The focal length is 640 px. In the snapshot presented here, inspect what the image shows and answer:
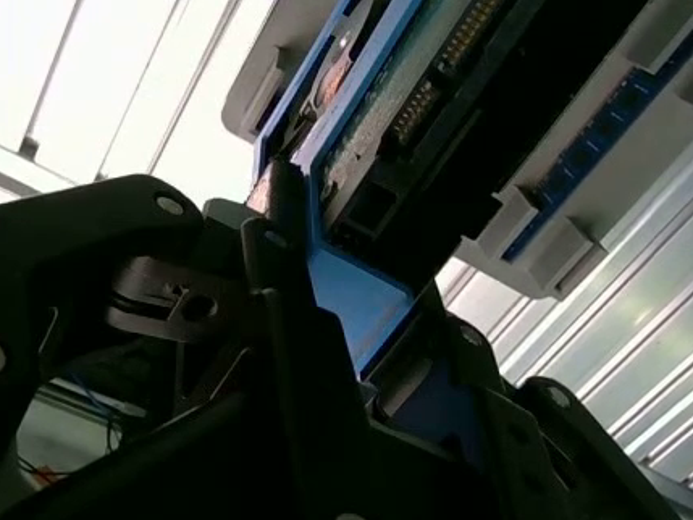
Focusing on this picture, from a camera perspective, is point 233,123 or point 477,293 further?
point 477,293

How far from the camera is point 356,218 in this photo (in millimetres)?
128

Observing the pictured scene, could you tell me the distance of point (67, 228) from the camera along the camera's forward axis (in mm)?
90

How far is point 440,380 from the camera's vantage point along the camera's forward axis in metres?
0.117

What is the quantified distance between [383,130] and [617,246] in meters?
0.278

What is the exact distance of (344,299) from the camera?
129 mm

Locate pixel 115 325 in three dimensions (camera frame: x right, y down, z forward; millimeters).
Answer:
(-38, 11, 101)

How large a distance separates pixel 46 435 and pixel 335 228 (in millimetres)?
1362

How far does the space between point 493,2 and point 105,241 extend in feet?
0.249

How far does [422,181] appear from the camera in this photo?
0.409 ft

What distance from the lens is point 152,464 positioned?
68 mm

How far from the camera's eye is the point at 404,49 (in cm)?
13.5

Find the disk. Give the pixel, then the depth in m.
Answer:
(454,39), 0.116 m

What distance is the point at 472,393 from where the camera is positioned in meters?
0.104

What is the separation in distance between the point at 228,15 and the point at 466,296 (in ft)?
0.652

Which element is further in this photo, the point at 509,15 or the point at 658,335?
the point at 658,335

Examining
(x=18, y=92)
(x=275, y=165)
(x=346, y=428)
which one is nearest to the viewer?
(x=346, y=428)

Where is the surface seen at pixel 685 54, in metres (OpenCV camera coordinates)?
(0.143, -0.087, 0.285)
